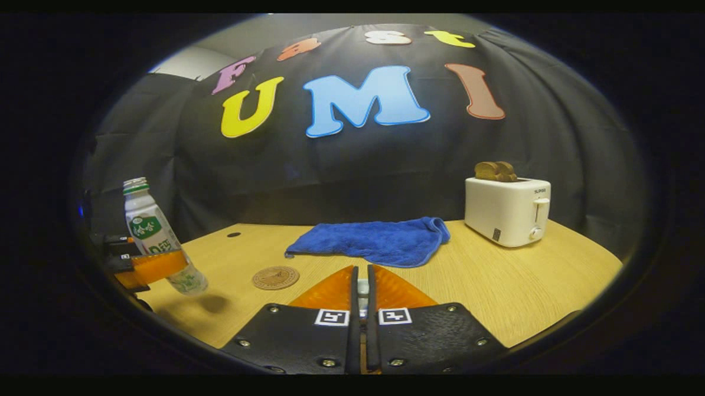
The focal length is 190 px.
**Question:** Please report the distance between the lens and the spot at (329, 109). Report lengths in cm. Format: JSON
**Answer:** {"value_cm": 57.0}

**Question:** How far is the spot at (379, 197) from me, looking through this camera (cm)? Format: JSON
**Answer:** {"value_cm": 60.4}

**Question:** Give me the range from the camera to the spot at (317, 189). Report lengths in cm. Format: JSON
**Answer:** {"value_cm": 66.1}

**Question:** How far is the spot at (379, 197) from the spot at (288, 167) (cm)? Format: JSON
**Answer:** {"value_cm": 34.5}

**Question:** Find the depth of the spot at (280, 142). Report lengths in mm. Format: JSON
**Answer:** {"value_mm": 657}

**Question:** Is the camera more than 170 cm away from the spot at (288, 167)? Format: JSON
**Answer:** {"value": false}

